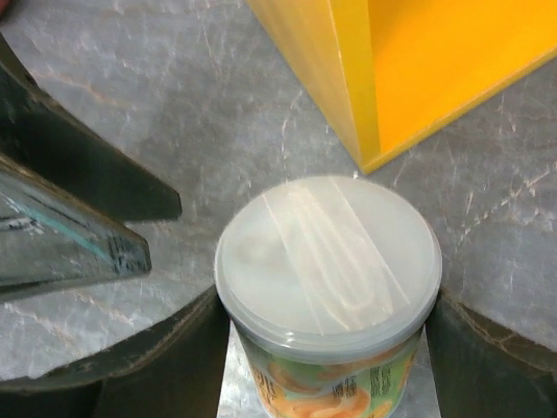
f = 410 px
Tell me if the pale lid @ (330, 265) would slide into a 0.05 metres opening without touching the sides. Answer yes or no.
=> No
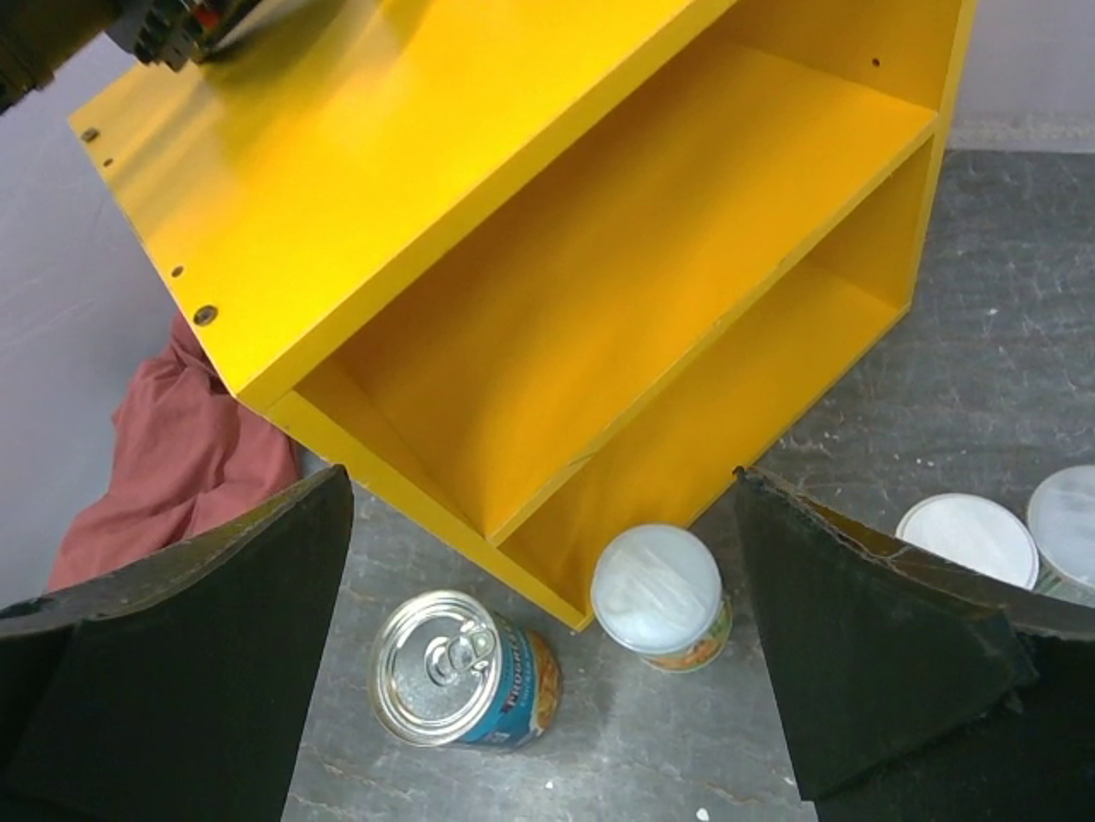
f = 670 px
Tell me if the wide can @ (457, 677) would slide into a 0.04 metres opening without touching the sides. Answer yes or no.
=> No
